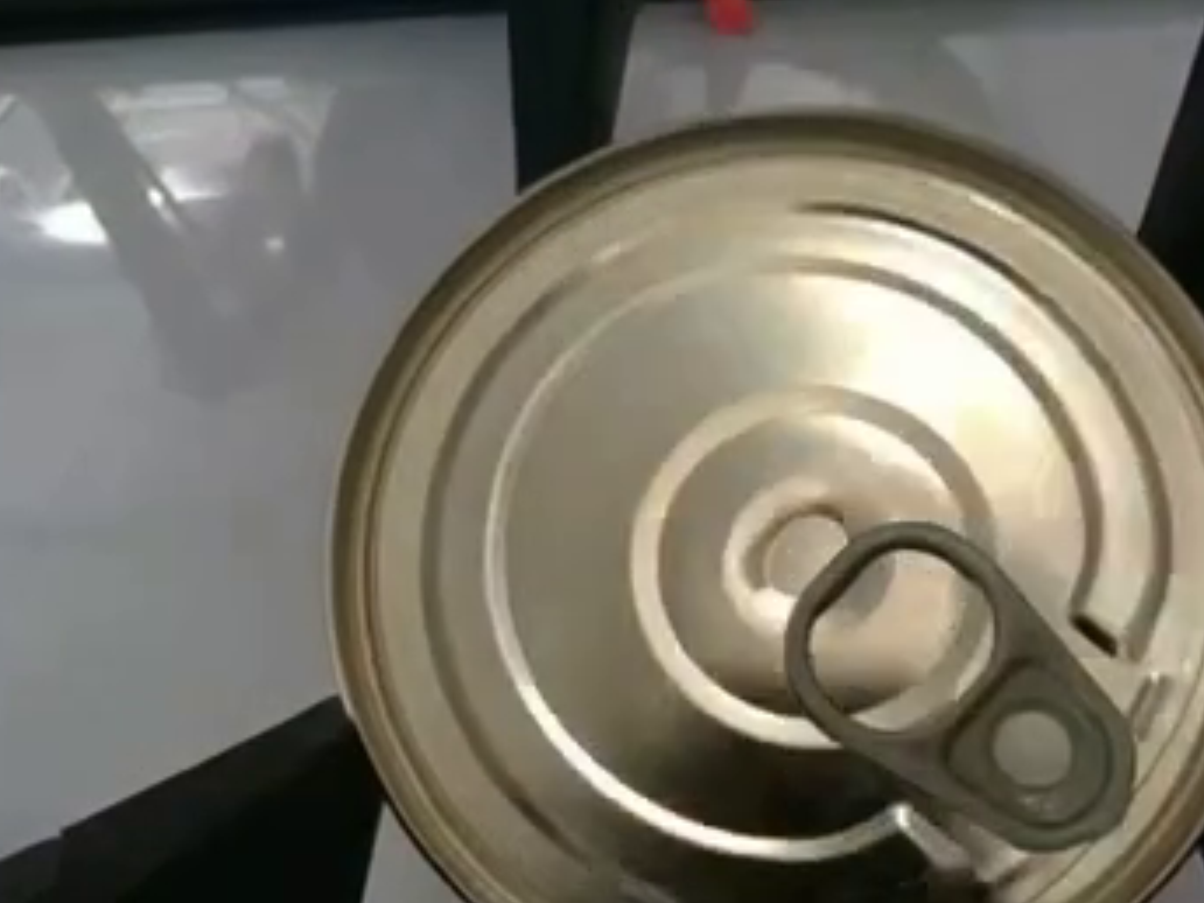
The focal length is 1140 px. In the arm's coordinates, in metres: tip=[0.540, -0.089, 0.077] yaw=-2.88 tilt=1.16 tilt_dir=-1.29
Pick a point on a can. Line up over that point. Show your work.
Can: at (803, 358)
Where the gripper would land: (790, 740)
Gap right in the image ≈ 0.002 m
Gap up in the image ≈ 0.017 m
Image right, in the arm's axes = (cos(yaw), sin(yaw)) = (cos(-2.88), sin(-2.88)) = (-0.966, -0.259)
Image up, in the arm's axes = (-sin(yaw), cos(yaw)) = (0.259, -0.966)
Move = gap right × image right + gap up × image up = 0.002 × (-0.966, -0.259) + 0.017 × (0.259, -0.966) = (0.002, -0.017) m
Target = tip + move = (0.540, -0.089) + (0.002, -0.017) = (0.542, -0.106) m
Distance to move = √(0.002² + (-0.017)²) = 0.017 m
Already lined up (within 0.02 m)? 0.017 < 0.02, so yes
